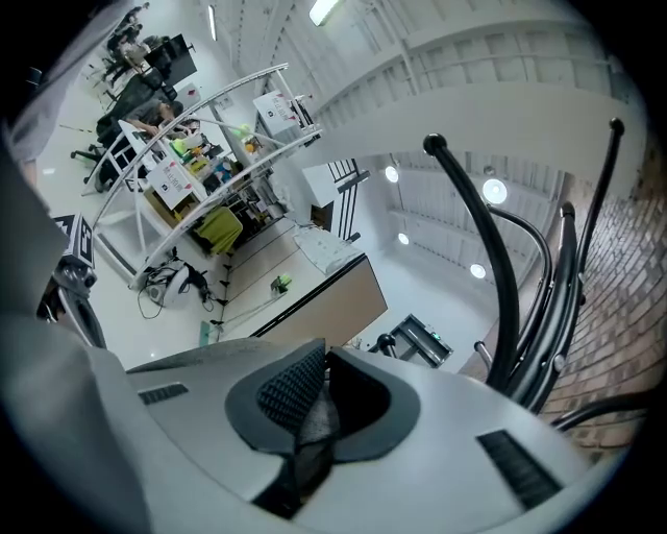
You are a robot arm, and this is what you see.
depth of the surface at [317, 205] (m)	3.77
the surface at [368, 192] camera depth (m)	4.95
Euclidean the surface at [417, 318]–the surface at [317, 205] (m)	4.52
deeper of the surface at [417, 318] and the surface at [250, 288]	surface at [417, 318]
